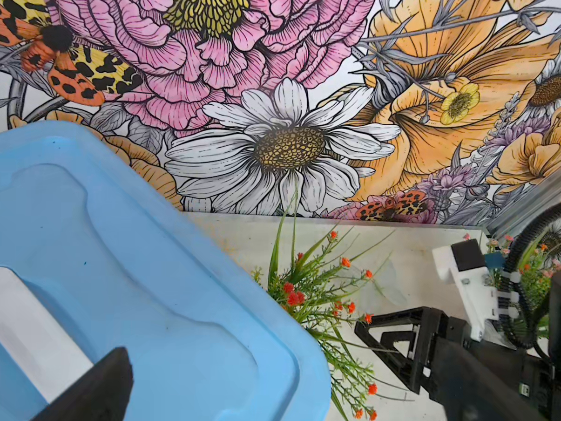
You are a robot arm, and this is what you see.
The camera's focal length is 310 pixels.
point 315,157 depth from viewpoint:
48.2 centimetres
point 394,26 camera distance:
34.4 centimetres
real distance point 34,360 to point 315,157:
38.6 centimetres
